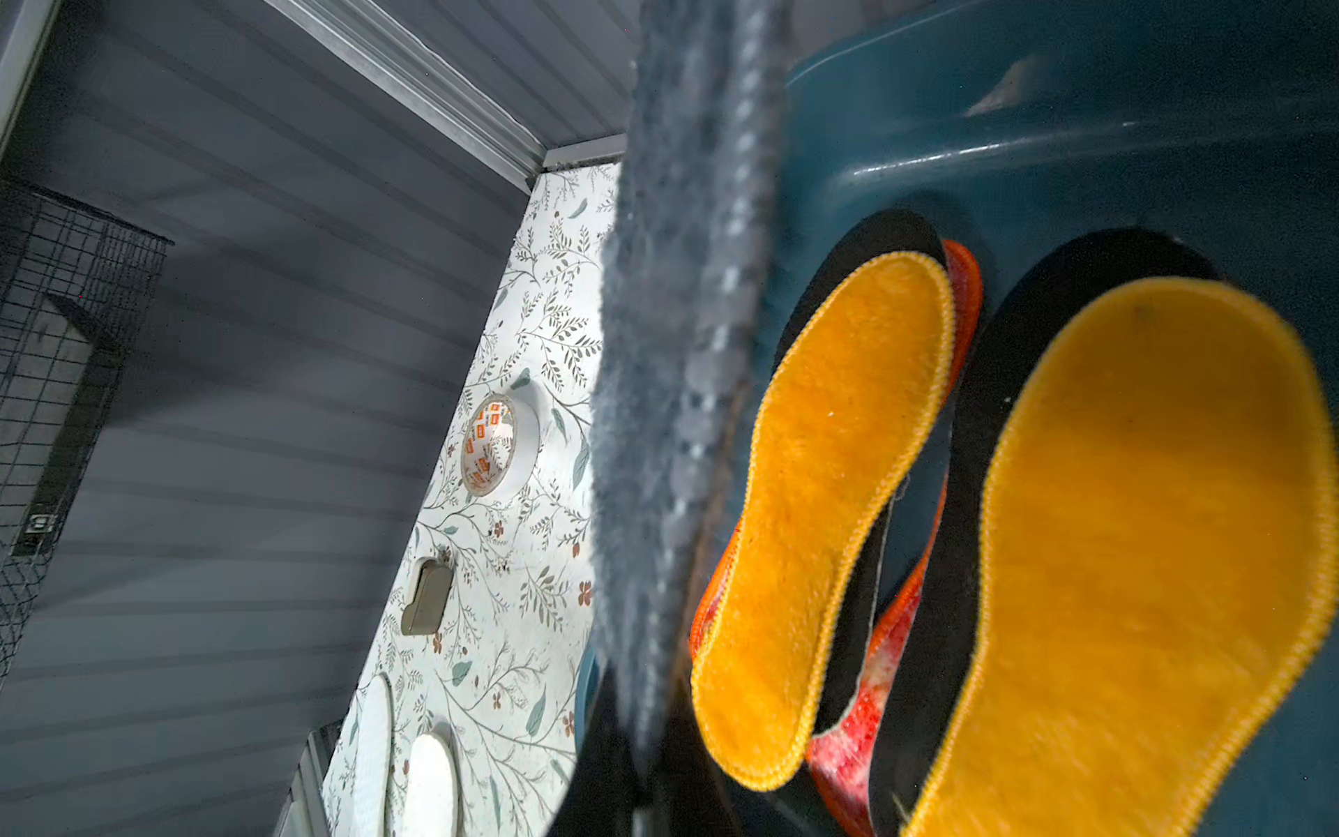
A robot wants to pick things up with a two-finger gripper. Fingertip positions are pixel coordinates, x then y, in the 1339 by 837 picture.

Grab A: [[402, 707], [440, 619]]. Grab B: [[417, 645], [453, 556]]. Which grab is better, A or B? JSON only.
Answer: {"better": "B", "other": "slips"}

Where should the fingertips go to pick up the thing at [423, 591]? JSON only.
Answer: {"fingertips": [[432, 548], [434, 642]]}

